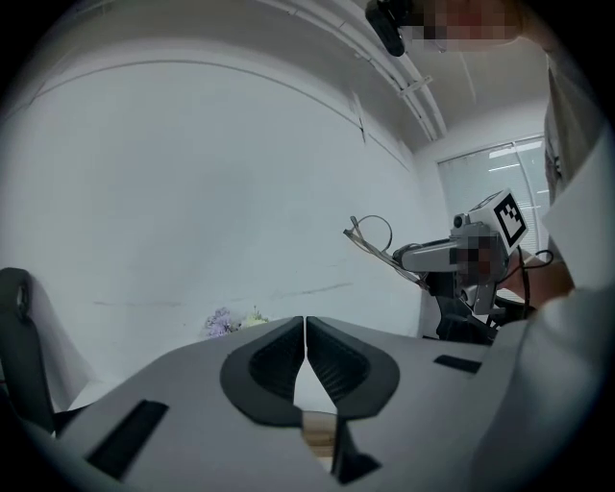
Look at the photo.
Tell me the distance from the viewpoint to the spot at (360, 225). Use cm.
72.8 cm or so.
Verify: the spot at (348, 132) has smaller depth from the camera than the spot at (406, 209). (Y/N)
Y
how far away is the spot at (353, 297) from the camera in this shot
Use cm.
Close to 66.1 cm.
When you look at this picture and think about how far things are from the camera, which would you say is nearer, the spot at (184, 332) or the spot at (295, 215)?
The spot at (184, 332) is closer to the camera.
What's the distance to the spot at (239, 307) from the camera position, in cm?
40.2 cm, roughly.
